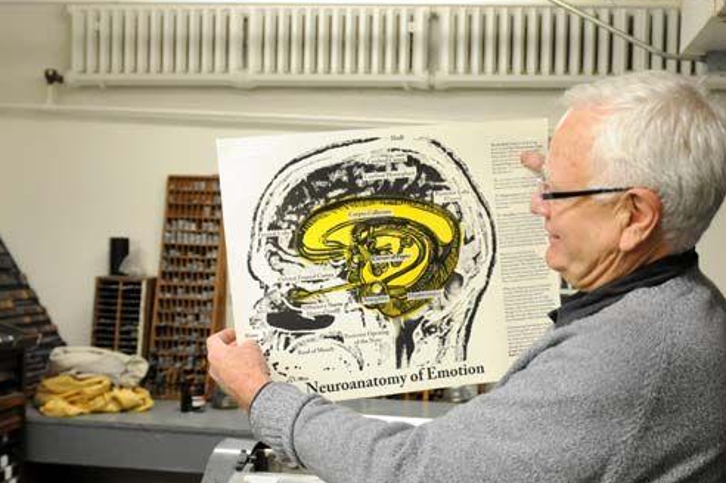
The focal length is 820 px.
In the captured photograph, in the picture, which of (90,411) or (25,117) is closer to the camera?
(90,411)

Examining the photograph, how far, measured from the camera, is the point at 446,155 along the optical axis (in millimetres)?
1469

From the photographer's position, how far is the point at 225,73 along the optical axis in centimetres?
370

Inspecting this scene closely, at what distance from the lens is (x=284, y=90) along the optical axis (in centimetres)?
374

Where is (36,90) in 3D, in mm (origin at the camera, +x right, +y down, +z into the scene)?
(-1526, -702, 3967)

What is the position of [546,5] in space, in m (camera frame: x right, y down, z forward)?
(0.77, -0.98, 3.42)

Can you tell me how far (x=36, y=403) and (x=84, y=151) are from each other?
4.05 feet

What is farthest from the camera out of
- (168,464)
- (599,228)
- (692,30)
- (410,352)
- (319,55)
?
(319,55)

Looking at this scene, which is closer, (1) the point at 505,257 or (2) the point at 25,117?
(1) the point at 505,257

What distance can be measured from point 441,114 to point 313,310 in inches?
92.6

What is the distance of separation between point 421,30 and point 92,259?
6.02 feet

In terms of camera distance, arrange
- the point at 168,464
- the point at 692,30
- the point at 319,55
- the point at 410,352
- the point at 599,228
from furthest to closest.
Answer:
the point at 319,55, the point at 168,464, the point at 692,30, the point at 410,352, the point at 599,228

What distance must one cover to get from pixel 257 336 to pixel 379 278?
236mm

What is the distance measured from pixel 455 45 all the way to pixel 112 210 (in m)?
1.73

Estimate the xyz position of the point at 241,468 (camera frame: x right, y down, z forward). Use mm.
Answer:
(-244, 457, 1646)

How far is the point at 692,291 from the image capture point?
0.91 m

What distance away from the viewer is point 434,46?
3.58m

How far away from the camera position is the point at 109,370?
3.37 m

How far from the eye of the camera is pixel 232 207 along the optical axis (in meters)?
1.41

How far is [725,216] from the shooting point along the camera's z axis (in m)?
3.39

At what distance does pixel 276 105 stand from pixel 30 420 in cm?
166

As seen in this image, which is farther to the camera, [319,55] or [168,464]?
[319,55]

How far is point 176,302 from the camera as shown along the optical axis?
3639 millimetres
